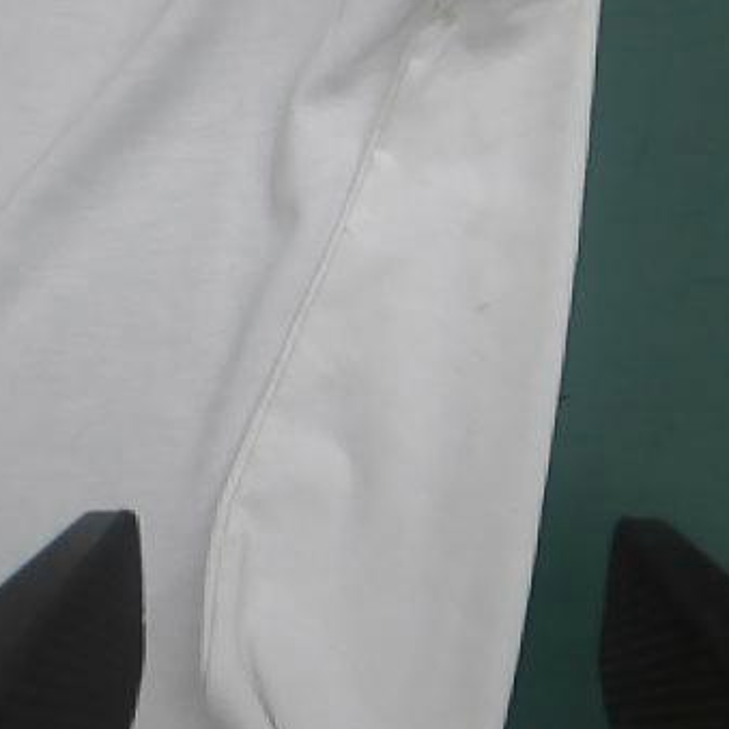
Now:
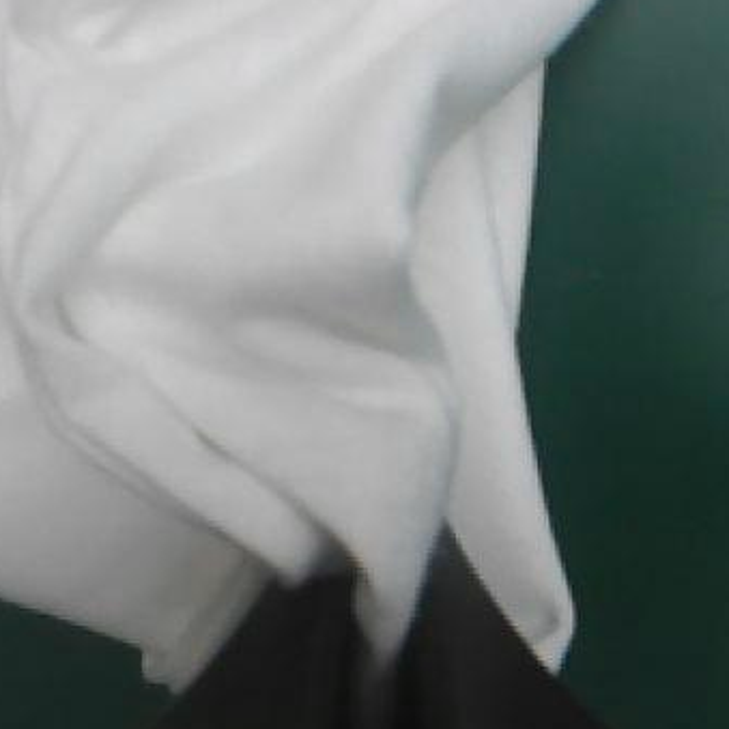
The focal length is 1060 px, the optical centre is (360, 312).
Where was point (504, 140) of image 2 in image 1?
[533, 339]
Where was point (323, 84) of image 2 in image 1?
[461, 311]
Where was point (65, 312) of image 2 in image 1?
[347, 402]
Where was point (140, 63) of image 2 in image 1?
[381, 302]
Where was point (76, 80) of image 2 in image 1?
[351, 308]
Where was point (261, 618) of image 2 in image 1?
on the gripper
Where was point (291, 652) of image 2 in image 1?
on the gripper
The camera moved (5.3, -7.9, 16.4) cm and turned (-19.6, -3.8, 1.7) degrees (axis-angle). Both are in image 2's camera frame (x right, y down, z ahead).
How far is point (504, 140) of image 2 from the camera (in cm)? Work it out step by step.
In image 1: (533, 339)
Lens distortion: small
Without the rotation = (533, 339) rotated by (19.6, 3.8, -1.7) degrees = (613, -44)
Disparity in y = -44 - 140 = -184 px
Pixels from centre = -44 - 312 = -356 px
Depth = (focal length * move down - pixels from centre * move ahead) / disparity = (1060 * (-7.9) - (-356) * 16.4) / (-184) = (-8374 - (-5838.4)) / (-184) = -2535.6 / (-184) = 13.8 cm
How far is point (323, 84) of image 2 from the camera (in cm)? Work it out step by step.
In image 1: (461, 311)
Lens distortion: small
Without the rotation = (461, 311) rotated by (19.6, 3.8, -1.7) degrees = (536, -73)
Disparity in x = 536 - 323 = 213 px
Pixels from centre = 536 - 360 = 176 px
Depth = (focal length * move right - pixels from centre * move ahead) / disparity = (1060 * 5.3 - 176 * 16.4) / 213 = (5618 - 2886.4) / 213 = 2731.6 / 213 = 12.8 cm
